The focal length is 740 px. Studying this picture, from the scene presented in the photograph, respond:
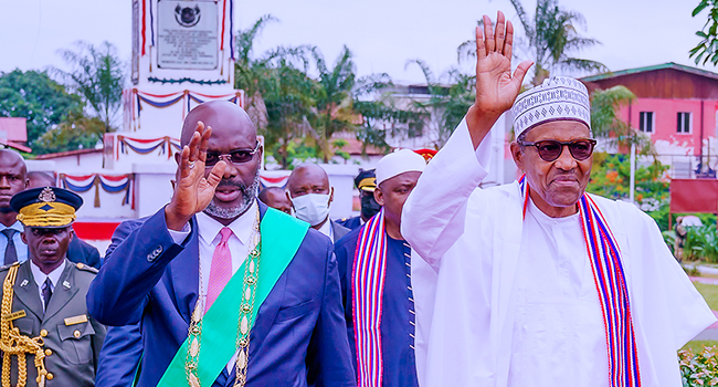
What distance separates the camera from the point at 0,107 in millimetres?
50188

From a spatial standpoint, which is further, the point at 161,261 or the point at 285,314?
the point at 285,314

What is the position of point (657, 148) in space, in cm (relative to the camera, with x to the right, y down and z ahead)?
(1453, -217, 3584)

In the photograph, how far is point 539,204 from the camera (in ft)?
9.87

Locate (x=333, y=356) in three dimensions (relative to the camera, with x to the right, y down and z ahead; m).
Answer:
(-0.10, 0.61, 2.75)

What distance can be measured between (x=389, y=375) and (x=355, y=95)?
26.5 metres

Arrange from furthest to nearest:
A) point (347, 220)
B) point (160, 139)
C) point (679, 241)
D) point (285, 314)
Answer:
1. point (679, 241)
2. point (160, 139)
3. point (347, 220)
4. point (285, 314)

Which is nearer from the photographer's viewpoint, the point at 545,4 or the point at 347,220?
the point at 347,220

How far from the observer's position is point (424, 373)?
9.75 ft

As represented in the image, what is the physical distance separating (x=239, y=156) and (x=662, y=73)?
126ft

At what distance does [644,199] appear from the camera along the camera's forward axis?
27.7m

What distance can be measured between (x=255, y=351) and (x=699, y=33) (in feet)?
11.9

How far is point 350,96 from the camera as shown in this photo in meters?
29.9

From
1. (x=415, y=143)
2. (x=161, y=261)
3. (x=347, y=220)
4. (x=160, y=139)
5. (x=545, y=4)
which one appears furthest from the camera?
(x=415, y=143)

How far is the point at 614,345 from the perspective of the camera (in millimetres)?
2719

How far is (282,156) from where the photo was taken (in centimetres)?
3017

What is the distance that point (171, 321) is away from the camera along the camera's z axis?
2.50m

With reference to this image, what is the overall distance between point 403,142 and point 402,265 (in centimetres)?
2749

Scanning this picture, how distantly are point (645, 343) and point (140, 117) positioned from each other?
46.8 ft

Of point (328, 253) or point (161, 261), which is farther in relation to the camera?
point (328, 253)

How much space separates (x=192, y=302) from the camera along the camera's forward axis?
2555mm

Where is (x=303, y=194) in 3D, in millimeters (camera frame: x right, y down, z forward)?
(-523, 5, 6918)

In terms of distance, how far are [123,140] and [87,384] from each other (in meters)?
11.7
